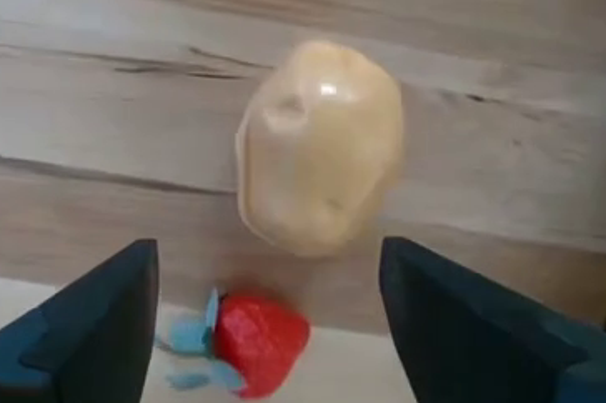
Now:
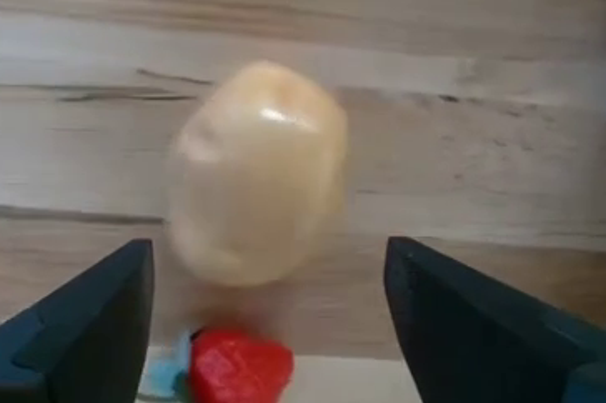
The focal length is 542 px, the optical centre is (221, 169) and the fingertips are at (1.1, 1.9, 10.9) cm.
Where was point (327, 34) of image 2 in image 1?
[366, 28]
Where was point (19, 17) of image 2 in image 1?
out of view
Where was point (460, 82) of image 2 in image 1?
[486, 83]
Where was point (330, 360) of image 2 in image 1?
[343, 334]
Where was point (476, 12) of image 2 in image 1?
[506, 19]
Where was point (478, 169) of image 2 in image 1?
[496, 166]
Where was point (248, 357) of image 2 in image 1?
[271, 321]
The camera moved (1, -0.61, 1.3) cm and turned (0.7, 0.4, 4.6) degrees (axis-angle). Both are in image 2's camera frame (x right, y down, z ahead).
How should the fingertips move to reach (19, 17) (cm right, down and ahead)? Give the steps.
Same point in image 1: out of view, so can't triangulate
Depth by eye: about 14.9 cm
Right of the camera = (x - centre x) * depth / focal length = (19 - 221) * 14.9 / 542 = -5.6 cm
Down from the camera = (y - centre y) * depth / focal length = (17 - 169) * 14.9 / 542 = -4.2 cm
From the fingertips = (right, down, depth) - fingertips = (-5.6, -4.2, 14.9) - (1.1, 1.9, 10.9) = (-6.7, -6.1, 4.0) cm
Between the fingers? no
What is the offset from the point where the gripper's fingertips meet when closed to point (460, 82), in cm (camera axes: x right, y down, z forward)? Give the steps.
Same point in image 1: (486, 83)
Lens distortion: small
Corrected for the turn = (486, 83) rotated by (-0.7, -0.4, -4.6) degrees = (473, 69)
Parallax in x = 473 - 460 = 13 px
Pixels from centre = 473 - 221 = 252 px
Depth = (focal length * move right - pixels from centre * move ahead) / parallax = (542 * 1 - 252 * 1.3) / 13 = (542 - 327.6) / 13 = 214.4 / 13 = 16.5 cm
Right of the camera = (x - centre x) * depth / focal length = (460 - 221) * 16.5 / 542 = 7.3 cm
Down from the camera = (y - centre y) * depth / focal length = (82 - 169) * 16.5 / 542 = -2.6 cm
From the fingertips = (right, down, depth) - fingertips = (7.3, -2.6, 16.5) - (1.1, 1.9, 10.9) = (6.2, -4.5, 5.6) cm
Between the fingers? no
